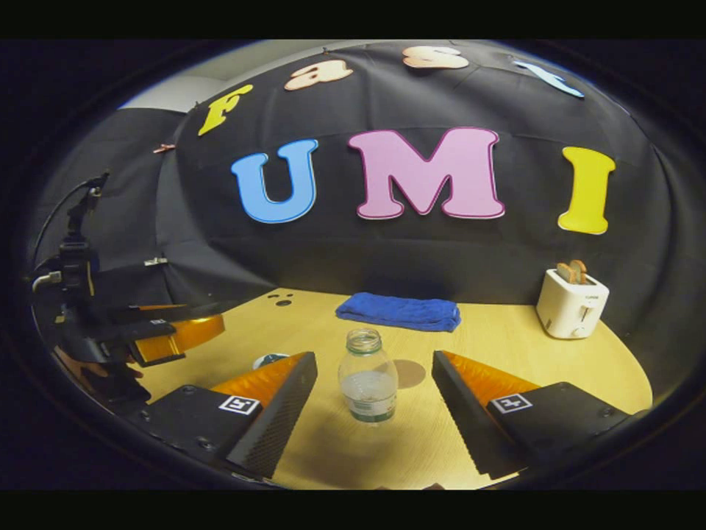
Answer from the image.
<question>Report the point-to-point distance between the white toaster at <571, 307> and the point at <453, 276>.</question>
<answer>Around 340 mm</answer>
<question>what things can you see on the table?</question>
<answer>a clear bottle, a blue towel, a toaster and a brown disc</answer>
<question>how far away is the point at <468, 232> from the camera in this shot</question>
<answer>Around 532 mm</answer>
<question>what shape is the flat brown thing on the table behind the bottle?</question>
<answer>it's round, like a flat disc.</answer>
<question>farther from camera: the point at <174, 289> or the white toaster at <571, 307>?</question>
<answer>The point at <174, 289></answer>
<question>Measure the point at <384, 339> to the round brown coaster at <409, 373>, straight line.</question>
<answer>Around 141 mm</answer>
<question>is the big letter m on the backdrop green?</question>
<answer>no, it's pink</answer>
